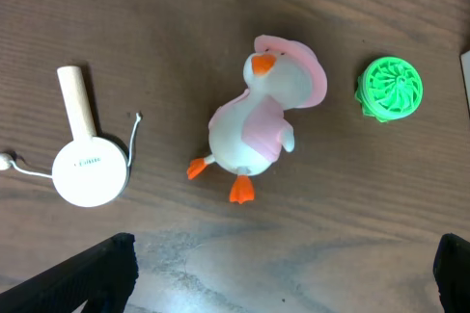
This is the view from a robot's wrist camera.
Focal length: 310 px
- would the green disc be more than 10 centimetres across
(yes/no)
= No.
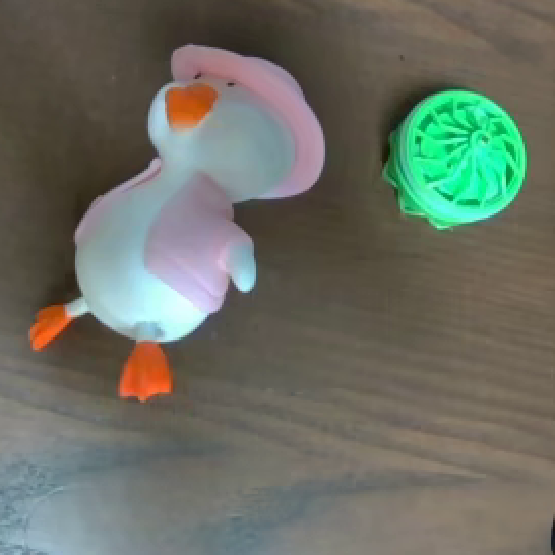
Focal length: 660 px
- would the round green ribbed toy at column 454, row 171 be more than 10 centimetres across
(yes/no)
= No.
